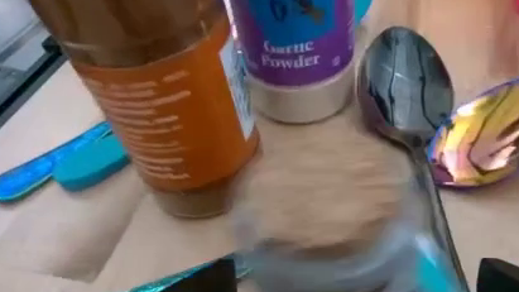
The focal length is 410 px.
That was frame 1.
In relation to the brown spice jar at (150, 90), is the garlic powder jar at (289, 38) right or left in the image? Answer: right
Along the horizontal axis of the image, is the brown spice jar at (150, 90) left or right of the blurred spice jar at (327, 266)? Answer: left
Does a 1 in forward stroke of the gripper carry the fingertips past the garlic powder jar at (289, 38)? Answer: no
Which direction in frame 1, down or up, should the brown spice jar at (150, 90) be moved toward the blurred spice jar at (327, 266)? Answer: down
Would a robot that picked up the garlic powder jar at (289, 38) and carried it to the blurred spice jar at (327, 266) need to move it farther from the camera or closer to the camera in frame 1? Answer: closer
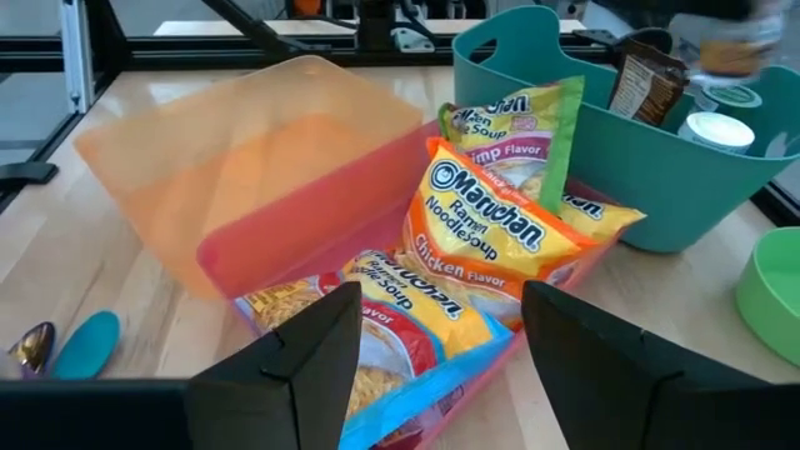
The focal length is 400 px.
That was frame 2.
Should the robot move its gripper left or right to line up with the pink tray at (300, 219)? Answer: left
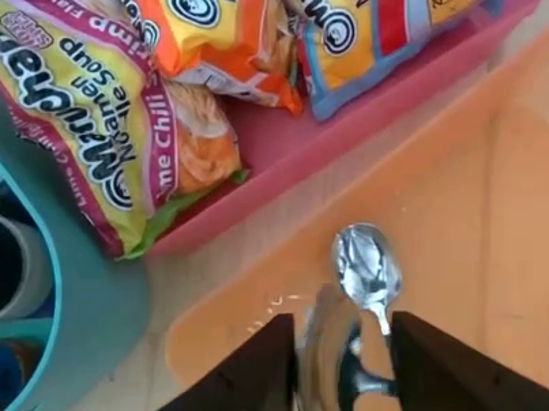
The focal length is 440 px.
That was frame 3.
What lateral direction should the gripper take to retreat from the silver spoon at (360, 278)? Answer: left
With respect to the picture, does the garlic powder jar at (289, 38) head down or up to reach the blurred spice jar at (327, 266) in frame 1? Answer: down
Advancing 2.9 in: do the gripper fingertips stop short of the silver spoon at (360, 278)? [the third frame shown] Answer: yes
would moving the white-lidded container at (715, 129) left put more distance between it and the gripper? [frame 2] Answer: no
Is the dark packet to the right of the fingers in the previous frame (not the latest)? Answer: yes
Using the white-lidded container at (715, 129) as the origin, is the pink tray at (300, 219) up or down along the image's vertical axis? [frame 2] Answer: down
